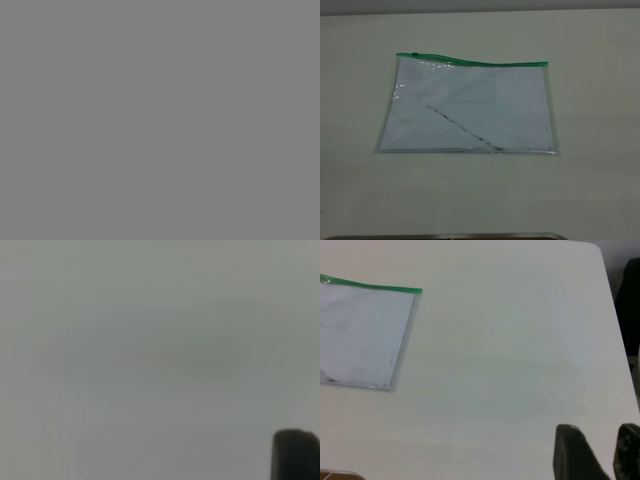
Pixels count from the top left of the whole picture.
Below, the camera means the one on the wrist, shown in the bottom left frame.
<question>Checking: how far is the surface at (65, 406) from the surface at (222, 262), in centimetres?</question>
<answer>Roughly 15.8 centimetres</answer>
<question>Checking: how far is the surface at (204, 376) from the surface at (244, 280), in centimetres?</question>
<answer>Roughly 8.2 centimetres</answer>
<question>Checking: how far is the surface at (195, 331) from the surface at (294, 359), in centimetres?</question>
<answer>Roughly 7.2 centimetres</answer>
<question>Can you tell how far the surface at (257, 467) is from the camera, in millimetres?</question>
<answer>Roughly 464 millimetres</answer>
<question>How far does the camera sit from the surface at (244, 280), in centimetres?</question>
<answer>Roughly 52.0 centimetres</answer>
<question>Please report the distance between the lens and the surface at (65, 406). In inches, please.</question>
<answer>Roughly 19.0 inches</answer>
